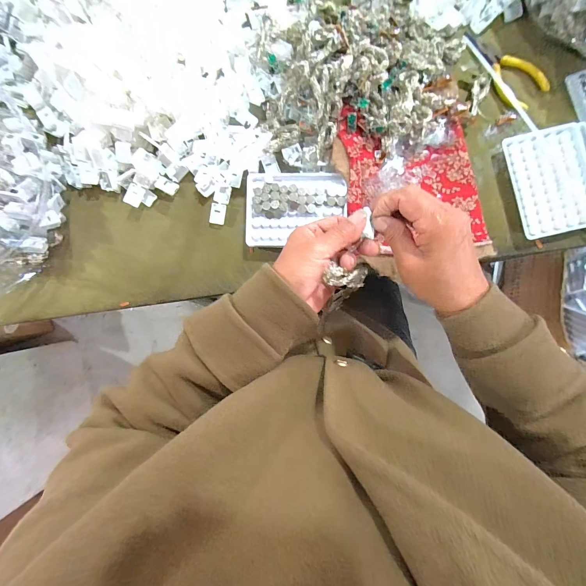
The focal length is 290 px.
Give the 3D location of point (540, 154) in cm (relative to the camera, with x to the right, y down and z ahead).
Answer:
(30.9, -17.3, 36.3)

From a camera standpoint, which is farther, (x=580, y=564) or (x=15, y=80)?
(x=15, y=80)

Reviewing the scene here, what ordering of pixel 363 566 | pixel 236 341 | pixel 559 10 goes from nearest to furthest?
pixel 363 566 < pixel 236 341 < pixel 559 10

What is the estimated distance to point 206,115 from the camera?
0.39m

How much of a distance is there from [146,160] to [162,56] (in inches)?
5.15

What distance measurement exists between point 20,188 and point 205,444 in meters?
0.42

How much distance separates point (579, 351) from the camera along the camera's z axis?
721 mm

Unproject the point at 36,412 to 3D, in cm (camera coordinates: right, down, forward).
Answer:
(-83.3, 38.8, 94.4)

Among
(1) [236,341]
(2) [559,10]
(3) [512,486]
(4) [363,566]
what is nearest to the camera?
(4) [363,566]

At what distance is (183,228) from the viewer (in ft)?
1.34

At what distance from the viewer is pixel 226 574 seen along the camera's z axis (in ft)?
0.45

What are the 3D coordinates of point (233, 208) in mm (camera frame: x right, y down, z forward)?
(-82, -117, 406)

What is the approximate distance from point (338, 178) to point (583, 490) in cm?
36.9

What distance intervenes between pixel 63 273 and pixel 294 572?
0.46m

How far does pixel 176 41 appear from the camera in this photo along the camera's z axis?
377 millimetres

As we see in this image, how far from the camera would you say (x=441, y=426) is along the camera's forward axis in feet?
0.72

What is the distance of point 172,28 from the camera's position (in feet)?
1.24

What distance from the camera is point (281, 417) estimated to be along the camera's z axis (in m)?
0.23

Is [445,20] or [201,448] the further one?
[445,20]

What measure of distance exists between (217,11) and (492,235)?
0.47 meters

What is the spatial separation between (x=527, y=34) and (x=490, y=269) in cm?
75.0

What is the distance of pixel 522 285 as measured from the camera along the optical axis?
89.5 centimetres
